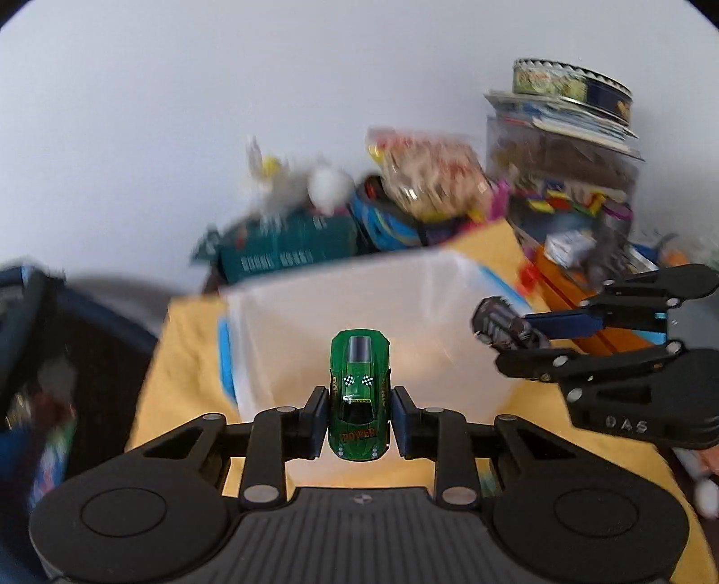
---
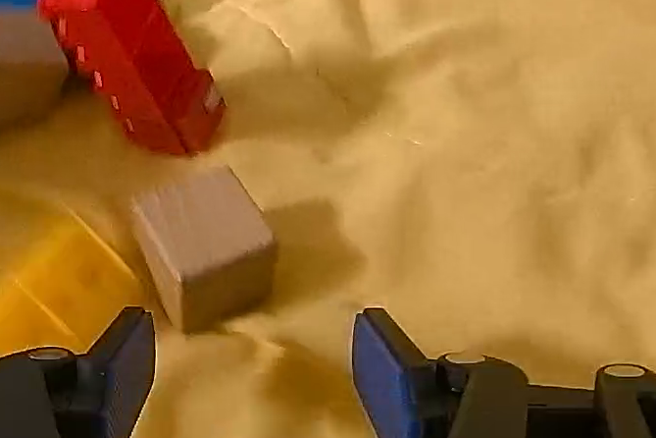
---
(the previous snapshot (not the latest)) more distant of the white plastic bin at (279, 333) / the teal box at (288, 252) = the teal box
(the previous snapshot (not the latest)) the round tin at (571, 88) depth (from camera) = 37.7 cm
